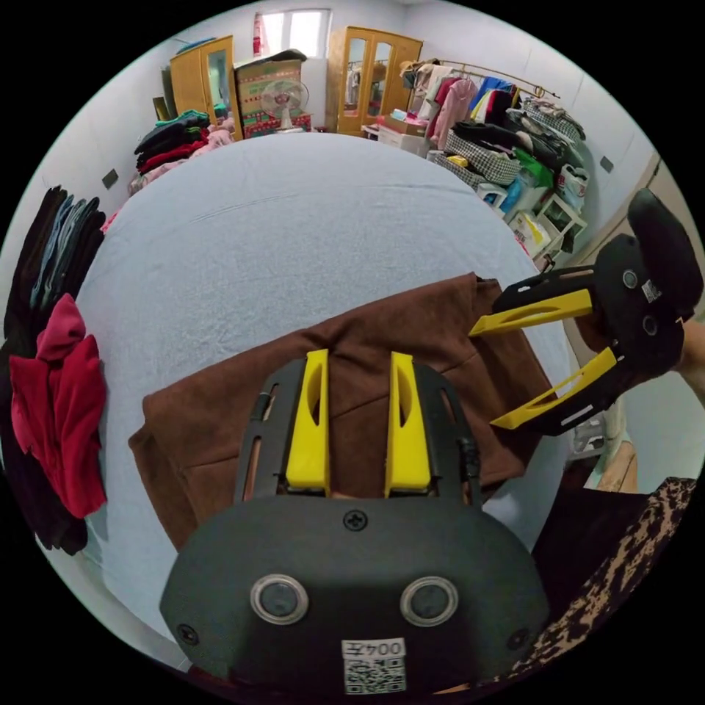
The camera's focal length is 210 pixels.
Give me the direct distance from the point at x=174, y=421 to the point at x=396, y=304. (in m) 0.292 m.
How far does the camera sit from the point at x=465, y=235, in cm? 35.9 cm.
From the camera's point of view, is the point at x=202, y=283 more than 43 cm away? No.
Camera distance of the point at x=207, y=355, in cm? 23.4 cm.
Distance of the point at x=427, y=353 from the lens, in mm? 237 mm.
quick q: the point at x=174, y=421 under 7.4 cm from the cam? No.
